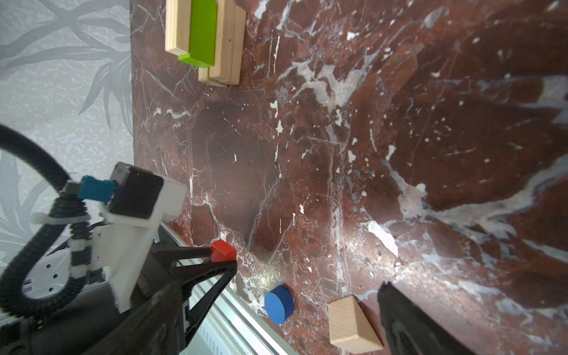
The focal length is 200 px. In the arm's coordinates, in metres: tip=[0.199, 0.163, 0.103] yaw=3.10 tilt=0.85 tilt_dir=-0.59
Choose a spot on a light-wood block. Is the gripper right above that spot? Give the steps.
Light-wood block: at (353, 337)
Spot straight below the gripper: (355, 238)
Error right in the image ≈ 0.009 m
Error up in the image ≈ -0.064 m
Image right, in the arm's axes = (cos(yaw), sin(yaw)) = (cos(3.10), sin(3.10)) = (-0.999, 0.042)
Image up, in the arm's axes = (-sin(yaw), cos(yaw)) = (-0.042, -0.999)
Move = error right × image right + error up × image up = 0.009 × (-0.999, 0.042) + (-0.064) × (-0.042, -0.999) = (-0.006, 0.064) m
New position = tip + move = (0.199, 0.163) + (-0.006, 0.064) = (0.193, 0.227) m
Length of the move = √((-0.006)² + 0.064²) = 0.064 m
Lined up (within 0.02 m)? 0.064 ≥ 0.02, so no
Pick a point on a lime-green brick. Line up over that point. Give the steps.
Lime-green brick: at (200, 57)
Spot straight below the gripper: (355, 238)
Error right in the image ≈ -0.155 m
Error up in the image ≈ 0.168 m
Image right, in the arm's axes = (cos(yaw), sin(yaw)) = (cos(3.10), sin(3.10)) = (-0.999, 0.042)
Image up, in the arm's axes = (-sin(yaw), cos(yaw)) = (-0.042, -0.999)
Move = error right × image right + error up × image up = -0.155 × (-0.999, 0.042) + 0.168 × (-0.042, -0.999) = (0.148, -0.174) m
New position = tip + move = (0.199, 0.163) + (0.148, -0.174) = (0.347, -0.011) m
Length of the move = √(0.148² + (-0.174)²) = 0.228 m
Lined up already (within 0.02 m)? 0.228 ≥ 0.02, so no
